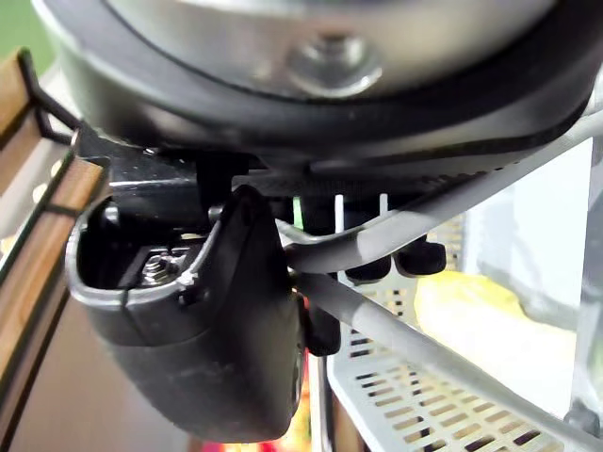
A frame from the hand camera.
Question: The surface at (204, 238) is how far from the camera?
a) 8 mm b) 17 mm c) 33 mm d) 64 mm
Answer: d

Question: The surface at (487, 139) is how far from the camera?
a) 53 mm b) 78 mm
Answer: a

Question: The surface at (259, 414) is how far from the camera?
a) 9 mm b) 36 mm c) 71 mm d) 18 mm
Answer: c

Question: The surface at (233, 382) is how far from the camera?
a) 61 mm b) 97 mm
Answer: a

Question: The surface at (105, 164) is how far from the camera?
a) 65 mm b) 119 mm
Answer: a

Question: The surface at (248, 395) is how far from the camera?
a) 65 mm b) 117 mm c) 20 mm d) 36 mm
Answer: a

